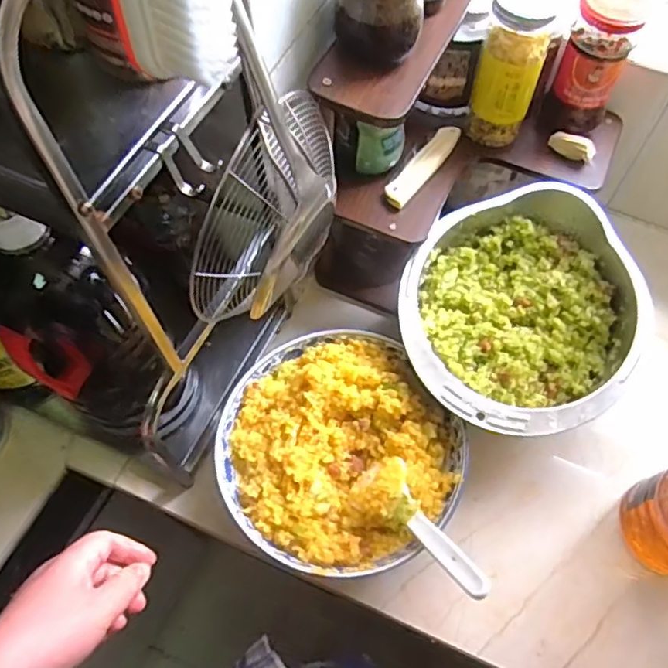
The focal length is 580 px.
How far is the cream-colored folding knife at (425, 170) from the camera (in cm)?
57.7
